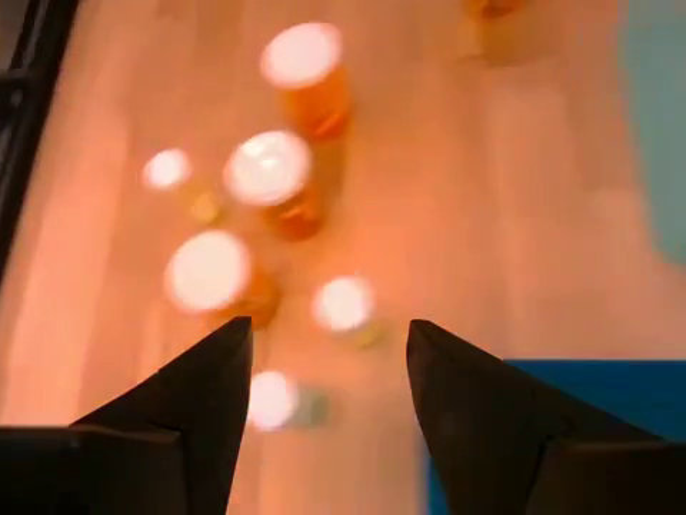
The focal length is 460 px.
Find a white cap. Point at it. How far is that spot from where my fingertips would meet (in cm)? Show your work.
Where the fingertips would meet: pixel (333, 343), depth ≈ 11.0 cm
White cap: pixel (267, 166), depth ≈ 25.4 cm
Ahead = object depth − fingertip depth = 25.4 − 11.0 = 14.4 cm
Right of the fingertips ≈ -2.2 cm
Down from the fingertips ≈ -7.1 cm
Straight-line distance = √(ahead² + right² + down²) = √(14.4² + (-2.2)² + (-7.1)²) = 16.2 cm
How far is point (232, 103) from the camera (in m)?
0.373
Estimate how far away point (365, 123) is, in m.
0.329
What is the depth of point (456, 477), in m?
0.081
